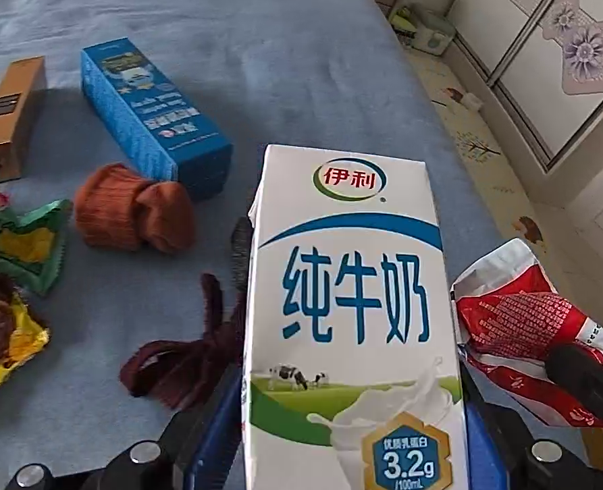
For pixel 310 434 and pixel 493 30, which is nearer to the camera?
pixel 310 434

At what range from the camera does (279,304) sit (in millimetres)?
97

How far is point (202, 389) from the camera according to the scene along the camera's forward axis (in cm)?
19.4

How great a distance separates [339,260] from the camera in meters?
0.10

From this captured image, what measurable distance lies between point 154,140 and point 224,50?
8.97 inches

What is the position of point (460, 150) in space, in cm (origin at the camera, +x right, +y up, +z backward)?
(57.4, 35.4, -141.5)

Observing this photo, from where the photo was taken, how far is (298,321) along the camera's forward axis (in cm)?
9.5

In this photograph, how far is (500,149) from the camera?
1536mm

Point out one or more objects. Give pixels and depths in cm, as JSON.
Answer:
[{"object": "dark maroon cloth", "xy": [184, 365], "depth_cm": 19.7}, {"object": "white milk carton", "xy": [354, 345], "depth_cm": 9.3}, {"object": "brown box", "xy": [9, 118], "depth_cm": 24.1}, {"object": "blue box", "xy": [155, 121], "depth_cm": 26.0}, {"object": "green wrapper", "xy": [5, 235], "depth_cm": 20.3}, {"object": "rust-brown rolled sock", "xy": [135, 216], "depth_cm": 23.1}]

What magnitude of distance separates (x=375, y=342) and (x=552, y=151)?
158.7cm

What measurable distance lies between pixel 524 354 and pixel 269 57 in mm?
409

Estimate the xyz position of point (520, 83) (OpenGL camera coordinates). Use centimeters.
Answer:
(90.5, 70.5, -149.5)

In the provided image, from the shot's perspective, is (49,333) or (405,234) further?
(49,333)

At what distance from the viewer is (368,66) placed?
0.50m

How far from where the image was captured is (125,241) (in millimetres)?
233

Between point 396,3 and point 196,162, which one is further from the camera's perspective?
point 396,3

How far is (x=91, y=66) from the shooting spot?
0.952 ft

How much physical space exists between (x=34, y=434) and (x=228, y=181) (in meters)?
0.22
